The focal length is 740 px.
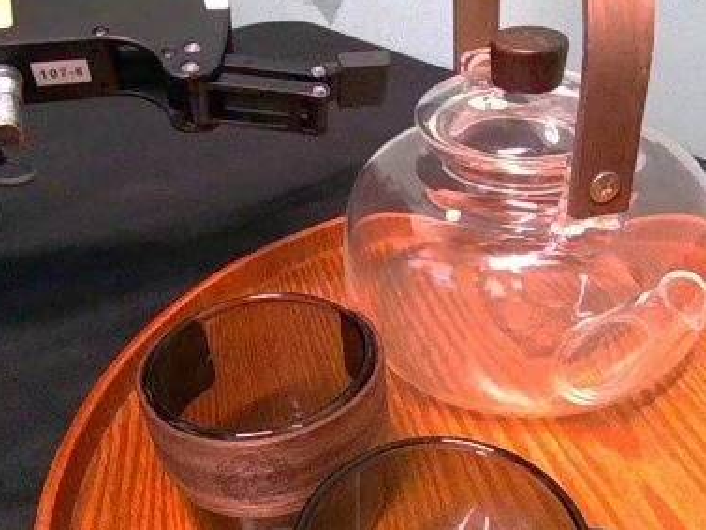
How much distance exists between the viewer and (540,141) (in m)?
0.244

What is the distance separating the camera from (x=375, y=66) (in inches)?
10.62

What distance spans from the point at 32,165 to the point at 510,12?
0.354 metres

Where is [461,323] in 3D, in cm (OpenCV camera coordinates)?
(3.6, 1.9, 24.2)

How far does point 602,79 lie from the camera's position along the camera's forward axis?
19.6 cm

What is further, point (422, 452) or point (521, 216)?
point (521, 216)

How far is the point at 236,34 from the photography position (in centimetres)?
77.7

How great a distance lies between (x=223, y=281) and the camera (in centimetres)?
34.4

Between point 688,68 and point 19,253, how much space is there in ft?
1.316

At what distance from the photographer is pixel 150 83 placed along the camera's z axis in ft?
0.908

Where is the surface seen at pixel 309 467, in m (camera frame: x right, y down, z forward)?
(-0.011, 0.054, 0.193)

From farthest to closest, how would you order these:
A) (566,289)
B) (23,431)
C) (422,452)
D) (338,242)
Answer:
(338,242), (23,431), (566,289), (422,452)

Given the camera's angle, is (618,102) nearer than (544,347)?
Yes

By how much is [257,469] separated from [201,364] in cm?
6.2

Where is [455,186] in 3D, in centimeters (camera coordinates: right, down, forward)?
(3.5, -2.6, 25.0)

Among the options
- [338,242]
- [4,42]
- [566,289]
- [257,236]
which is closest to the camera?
[566,289]

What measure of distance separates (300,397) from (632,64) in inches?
6.03

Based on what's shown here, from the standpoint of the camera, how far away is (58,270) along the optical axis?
1.312ft

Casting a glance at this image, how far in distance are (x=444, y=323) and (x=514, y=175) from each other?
5.3cm

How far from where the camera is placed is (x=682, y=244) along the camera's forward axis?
0.242 m

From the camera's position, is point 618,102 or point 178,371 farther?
point 178,371

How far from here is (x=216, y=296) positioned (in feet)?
1.121

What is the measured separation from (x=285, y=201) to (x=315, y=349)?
7.96 inches
